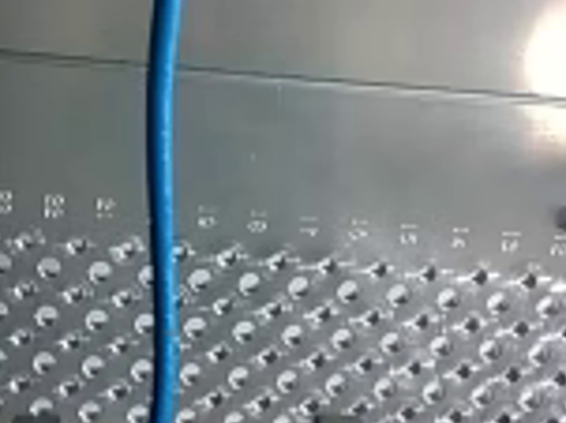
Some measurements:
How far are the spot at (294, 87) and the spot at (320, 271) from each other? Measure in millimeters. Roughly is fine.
73 millimetres.
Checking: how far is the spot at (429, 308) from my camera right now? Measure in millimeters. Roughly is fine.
458 millimetres.
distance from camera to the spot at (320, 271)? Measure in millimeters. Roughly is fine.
451 millimetres.
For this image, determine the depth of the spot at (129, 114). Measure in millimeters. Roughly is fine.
430 millimetres.
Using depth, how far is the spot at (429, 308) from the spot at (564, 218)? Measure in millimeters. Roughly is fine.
62 millimetres.
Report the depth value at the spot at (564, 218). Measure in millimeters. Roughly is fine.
456 millimetres.
